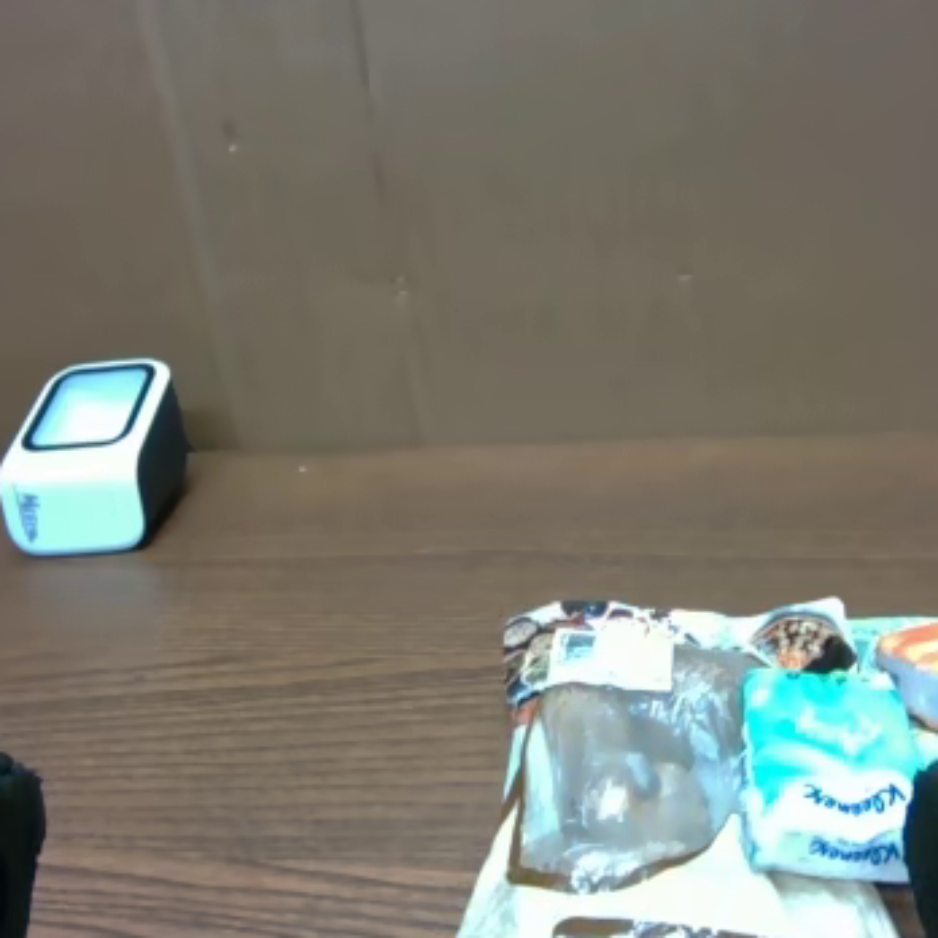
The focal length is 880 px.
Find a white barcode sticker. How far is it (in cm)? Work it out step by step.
Location: (615, 656)
Opposite edges: (550, 651), (671, 658)
Size in pixels = √((671 - 550)² + (658 - 651)²) = 121 px
True size ≈ 4.8 cm
Depth = focal length × true size / size in pixels = 880 × 4.8 / 121 = 34.9 cm
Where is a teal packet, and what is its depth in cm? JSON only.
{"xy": [831, 766], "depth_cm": 26.5}
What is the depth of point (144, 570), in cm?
52.4
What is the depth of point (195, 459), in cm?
67.9
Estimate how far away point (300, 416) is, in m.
0.67
